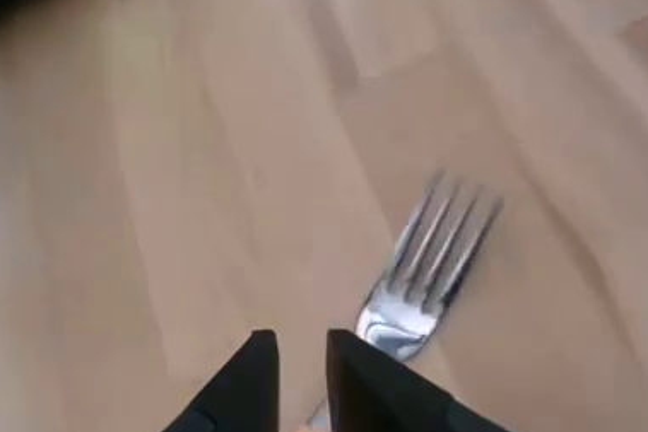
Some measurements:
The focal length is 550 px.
**In this wrist-cam shot, is the tines at (430, 268) on the left or the right side of the fingers?**
Right

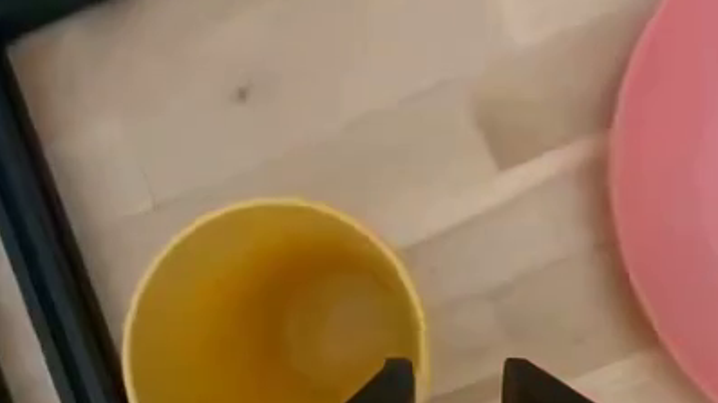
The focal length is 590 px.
**In this wrist-cam shot, is the black frame rail at (18, 264) on the left or the right side of the fingers?**
Left

